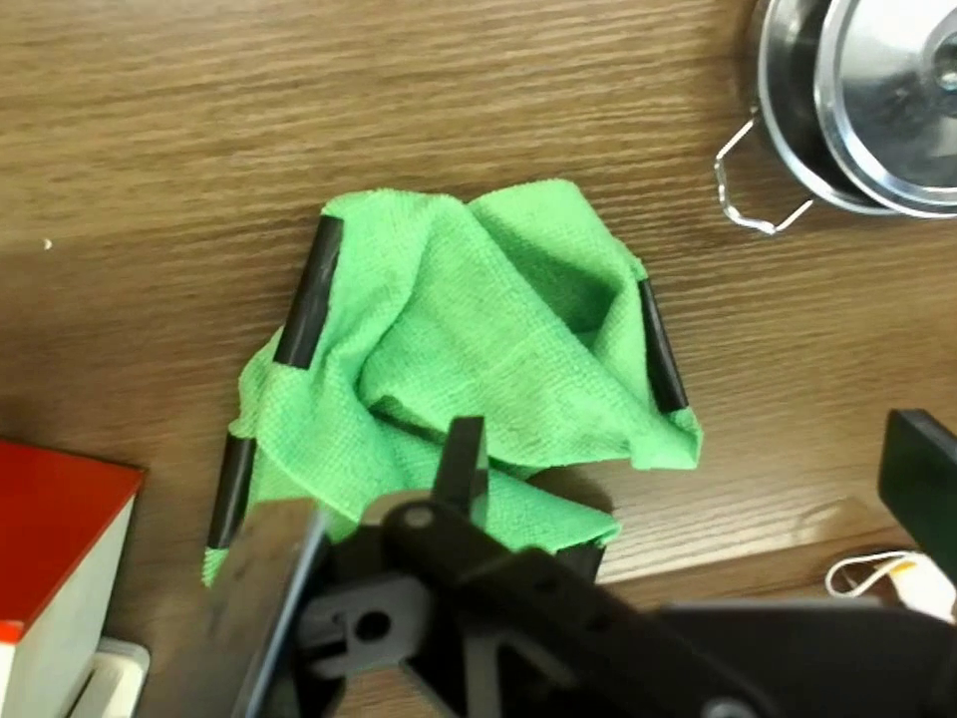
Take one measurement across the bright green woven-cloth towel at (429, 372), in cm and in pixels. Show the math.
Actual size ≈ 14.1 cm
Edge pixels: (240, 383), (645, 360)
Size in pixels = √((645 − 240)² + (383 − 360)²) = 406 px
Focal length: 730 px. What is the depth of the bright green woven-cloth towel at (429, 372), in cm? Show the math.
Distance from the camera = focal length × actual size / size in pixels = 730 × 14.1 / 406 = 25.4 cm
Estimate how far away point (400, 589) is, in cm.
11.1
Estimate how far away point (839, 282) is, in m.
0.284
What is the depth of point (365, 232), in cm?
24.1
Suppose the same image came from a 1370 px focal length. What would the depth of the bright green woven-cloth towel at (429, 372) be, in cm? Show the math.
Distance from the camera = focal length × actual size / size in pixels = 1370 × 14.1 / 406 = 47.6 cm
